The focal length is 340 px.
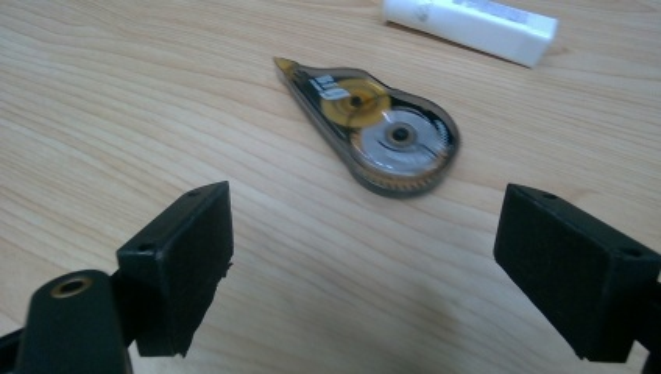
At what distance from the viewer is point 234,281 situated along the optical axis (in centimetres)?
12.5

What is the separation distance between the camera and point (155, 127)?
16.5cm

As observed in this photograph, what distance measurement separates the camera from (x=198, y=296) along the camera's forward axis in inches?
3.03

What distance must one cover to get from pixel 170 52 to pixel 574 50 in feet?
0.76

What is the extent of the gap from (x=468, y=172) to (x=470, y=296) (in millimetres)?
55

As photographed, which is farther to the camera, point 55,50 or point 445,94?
point 55,50

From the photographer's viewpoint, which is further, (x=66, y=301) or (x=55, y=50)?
(x=55, y=50)

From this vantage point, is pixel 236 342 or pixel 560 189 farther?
pixel 560 189

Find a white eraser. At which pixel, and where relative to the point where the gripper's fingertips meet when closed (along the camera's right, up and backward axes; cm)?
[470,24], offset (6.7, 9.6, -6.8)

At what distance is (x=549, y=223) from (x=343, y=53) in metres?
0.15

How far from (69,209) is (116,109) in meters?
0.06

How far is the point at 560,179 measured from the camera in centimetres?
14.6

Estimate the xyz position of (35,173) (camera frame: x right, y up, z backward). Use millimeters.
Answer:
(-132, 6, -151)

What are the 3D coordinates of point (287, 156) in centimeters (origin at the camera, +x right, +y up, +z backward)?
(-1.9, 1.4, -15.4)

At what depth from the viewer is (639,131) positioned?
0.16 m

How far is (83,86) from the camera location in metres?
0.18

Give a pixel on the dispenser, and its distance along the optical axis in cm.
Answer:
[371, 131], 14.4 cm

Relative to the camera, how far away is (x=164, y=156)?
0.509ft

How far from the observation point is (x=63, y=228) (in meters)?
0.14
